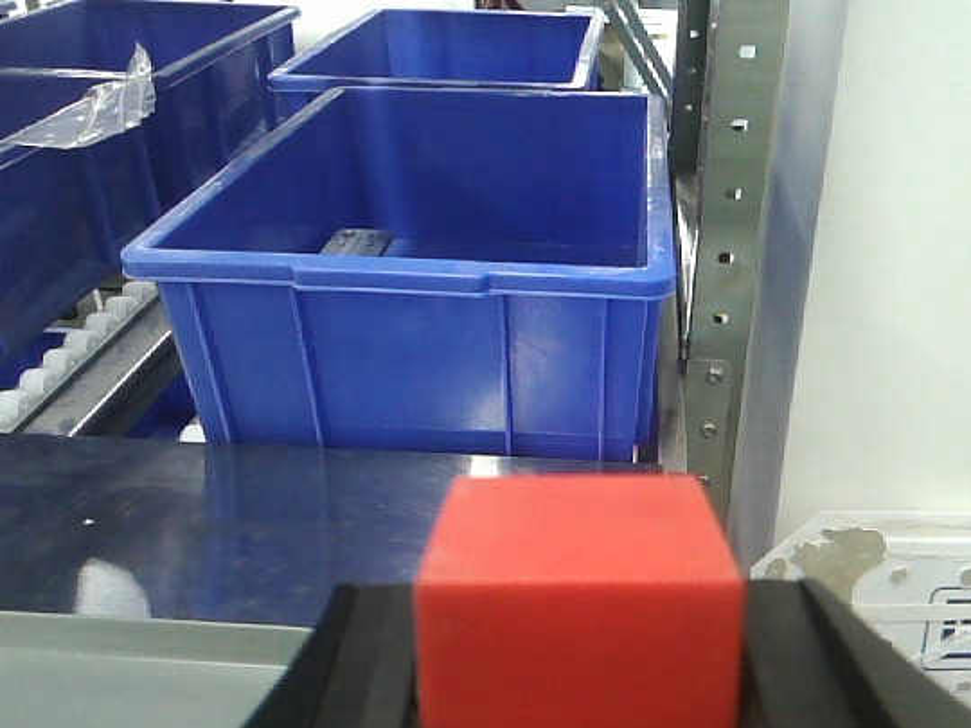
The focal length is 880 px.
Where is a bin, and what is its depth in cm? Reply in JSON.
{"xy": [416, 324], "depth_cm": 55.8}
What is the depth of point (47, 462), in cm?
56.9
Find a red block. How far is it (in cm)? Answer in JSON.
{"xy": [579, 621], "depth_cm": 8.8}
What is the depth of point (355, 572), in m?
0.475
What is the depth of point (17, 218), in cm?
73.0
